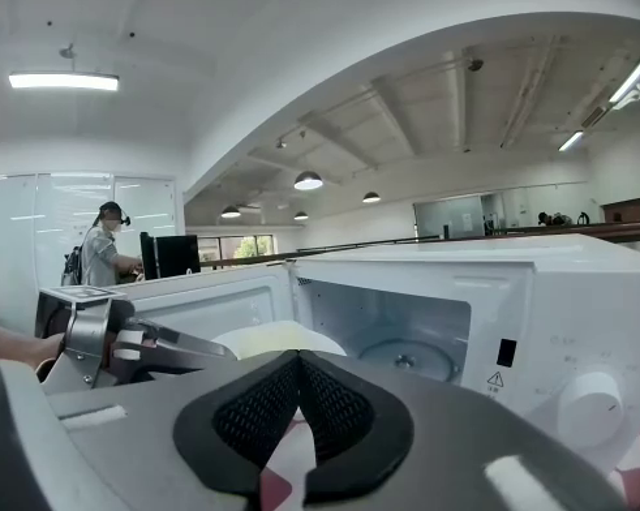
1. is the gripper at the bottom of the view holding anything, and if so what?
it's hard to tell, but there's something pale with a reddish patch showing between its black fingertips.
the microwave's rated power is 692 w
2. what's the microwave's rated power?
692 w
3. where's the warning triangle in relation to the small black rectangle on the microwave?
the warning triangle is just below the black rectangle.
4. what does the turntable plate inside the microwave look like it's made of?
it looks like it's made of clear glass.
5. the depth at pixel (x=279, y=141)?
3.12 m
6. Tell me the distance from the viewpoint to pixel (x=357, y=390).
0.07 m
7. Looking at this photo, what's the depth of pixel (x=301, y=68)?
1.20 m
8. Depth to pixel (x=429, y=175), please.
4.74 m
